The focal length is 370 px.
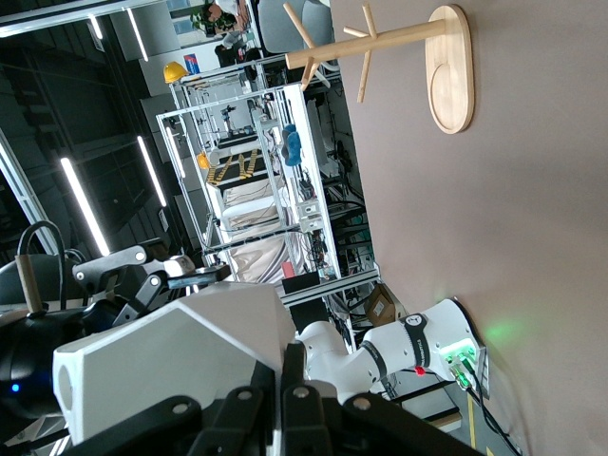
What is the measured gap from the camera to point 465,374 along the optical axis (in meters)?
0.886

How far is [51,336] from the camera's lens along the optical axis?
0.254m

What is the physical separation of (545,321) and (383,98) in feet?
2.367

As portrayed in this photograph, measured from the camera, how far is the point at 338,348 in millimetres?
901

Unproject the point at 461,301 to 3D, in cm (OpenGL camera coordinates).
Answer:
(39.2, -18.3, -92.7)

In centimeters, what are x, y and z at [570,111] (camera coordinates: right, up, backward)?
(33.9, 15.1, -46.7)

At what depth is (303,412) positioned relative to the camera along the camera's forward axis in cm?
10.6

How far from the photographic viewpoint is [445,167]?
82.6cm

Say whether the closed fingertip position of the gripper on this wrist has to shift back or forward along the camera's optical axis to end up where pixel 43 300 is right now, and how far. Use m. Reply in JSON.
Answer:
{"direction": "forward", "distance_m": 0.125}

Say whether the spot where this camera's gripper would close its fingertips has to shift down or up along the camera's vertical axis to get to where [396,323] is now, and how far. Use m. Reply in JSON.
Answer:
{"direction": "down", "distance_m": 0.173}

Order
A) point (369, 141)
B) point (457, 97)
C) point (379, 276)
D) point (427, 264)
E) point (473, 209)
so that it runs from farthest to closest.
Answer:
point (379, 276) > point (369, 141) > point (427, 264) > point (473, 209) > point (457, 97)

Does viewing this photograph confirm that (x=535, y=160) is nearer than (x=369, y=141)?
Yes

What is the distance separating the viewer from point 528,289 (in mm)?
645

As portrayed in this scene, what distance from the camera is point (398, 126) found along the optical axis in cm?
101.5

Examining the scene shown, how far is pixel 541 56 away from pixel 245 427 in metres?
0.585

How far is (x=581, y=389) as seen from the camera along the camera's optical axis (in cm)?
58.4

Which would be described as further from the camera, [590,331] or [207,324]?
[590,331]

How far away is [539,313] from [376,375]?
0.365 meters

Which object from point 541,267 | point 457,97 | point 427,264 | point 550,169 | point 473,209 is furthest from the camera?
point 427,264

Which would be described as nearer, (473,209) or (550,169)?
(550,169)

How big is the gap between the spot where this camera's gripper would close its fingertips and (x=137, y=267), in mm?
192

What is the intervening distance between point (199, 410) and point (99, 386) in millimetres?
75

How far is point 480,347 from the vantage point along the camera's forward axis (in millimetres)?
862

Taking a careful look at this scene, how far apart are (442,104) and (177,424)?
776mm

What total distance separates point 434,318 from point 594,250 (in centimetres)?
46.0

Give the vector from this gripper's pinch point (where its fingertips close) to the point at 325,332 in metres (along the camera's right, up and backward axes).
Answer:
(0.059, -0.205, -0.778)

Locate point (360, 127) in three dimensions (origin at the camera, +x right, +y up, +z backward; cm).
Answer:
(20.0, 37.6, -135.9)
